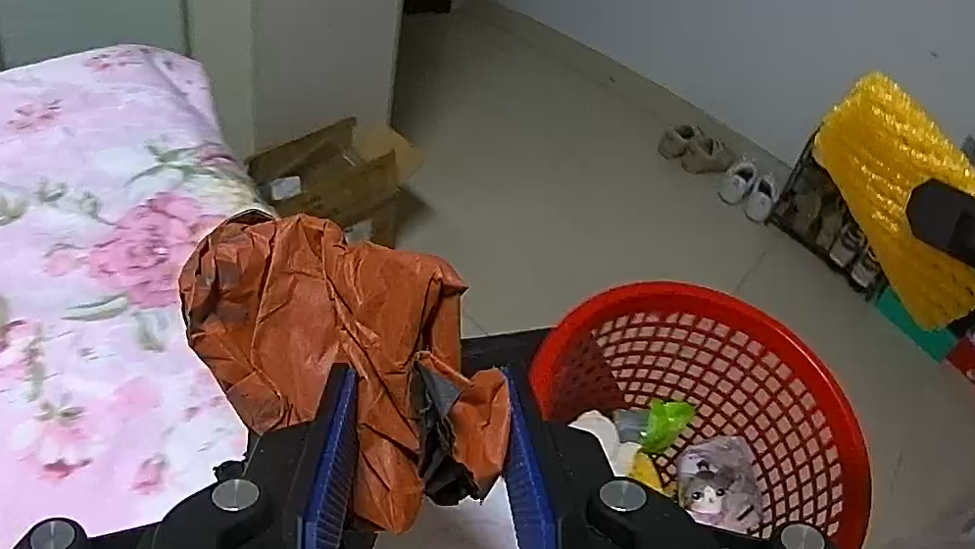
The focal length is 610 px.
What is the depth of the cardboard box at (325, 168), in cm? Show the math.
Actual span ≈ 25.9 cm
Edge pixels: (267, 150), (399, 192)
Span in pixels = √((399 − 267)² + (192 − 150)²) = 139 px
Distance from the camera = focal length × actual span ÷ span in pixels = 610 × 25.9 ÷ 139 = 113.7 cm
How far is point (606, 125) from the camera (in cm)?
181.3
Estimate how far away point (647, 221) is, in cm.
148.0
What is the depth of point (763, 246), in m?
1.458
